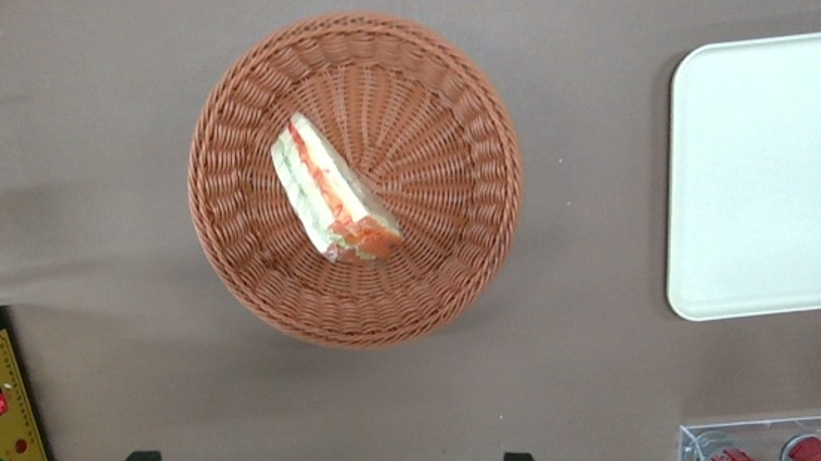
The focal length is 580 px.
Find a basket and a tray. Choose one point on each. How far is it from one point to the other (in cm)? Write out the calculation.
Basket: at (234, 255), depth ≈ 53.8 cm
Tray: at (762, 179), depth ≈ 55.5 cm
Offset across the image ≈ 51.2 cm
Depth offset = 55.5 - 53.8 = 1.7 cm
Straight-line distance = sqrt(offset across the image^2 + depth offset^2) = sqrt(51.2^2 + 1.7^2) = 51.2 cm
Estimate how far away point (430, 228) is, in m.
0.556
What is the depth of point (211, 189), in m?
0.519
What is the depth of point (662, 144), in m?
0.550
